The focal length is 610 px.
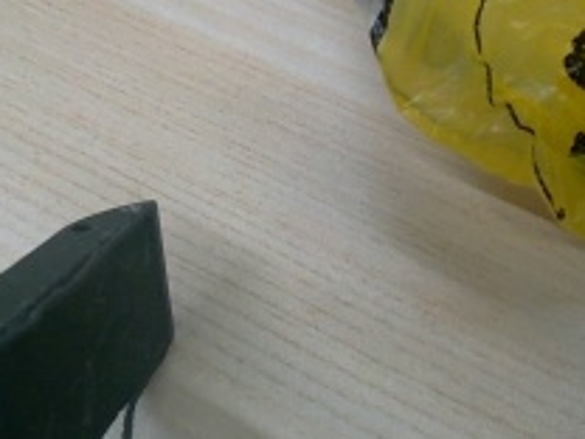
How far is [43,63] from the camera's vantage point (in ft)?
0.430

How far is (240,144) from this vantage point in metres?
0.116

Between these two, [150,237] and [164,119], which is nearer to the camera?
[150,237]

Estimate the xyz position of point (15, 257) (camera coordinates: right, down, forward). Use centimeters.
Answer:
(-4.5, 0.6, 11.2)

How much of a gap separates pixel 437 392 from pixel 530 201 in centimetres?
3.6

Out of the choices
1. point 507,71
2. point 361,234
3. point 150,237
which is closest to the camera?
point 507,71

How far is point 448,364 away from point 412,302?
11 millimetres

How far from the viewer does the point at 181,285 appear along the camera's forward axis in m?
0.106

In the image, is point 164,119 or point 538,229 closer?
point 538,229

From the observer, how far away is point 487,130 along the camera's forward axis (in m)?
0.075

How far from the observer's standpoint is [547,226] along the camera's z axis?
99 mm

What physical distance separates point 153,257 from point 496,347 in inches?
2.05

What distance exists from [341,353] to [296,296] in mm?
12

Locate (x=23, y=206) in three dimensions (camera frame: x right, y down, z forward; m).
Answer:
(-0.046, -0.003, 0.118)

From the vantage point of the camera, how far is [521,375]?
90 mm

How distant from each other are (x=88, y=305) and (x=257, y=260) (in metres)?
0.039

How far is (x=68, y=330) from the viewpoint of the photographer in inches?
2.65

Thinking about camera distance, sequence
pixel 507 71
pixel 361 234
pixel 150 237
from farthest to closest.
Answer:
pixel 361 234
pixel 150 237
pixel 507 71

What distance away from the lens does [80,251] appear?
0.073 m

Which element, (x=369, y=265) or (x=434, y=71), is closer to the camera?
(x=434, y=71)

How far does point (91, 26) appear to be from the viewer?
0.438 ft

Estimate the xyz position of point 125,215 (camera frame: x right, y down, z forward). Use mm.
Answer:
(-20, -1, 81)

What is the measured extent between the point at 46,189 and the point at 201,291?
0.036 metres
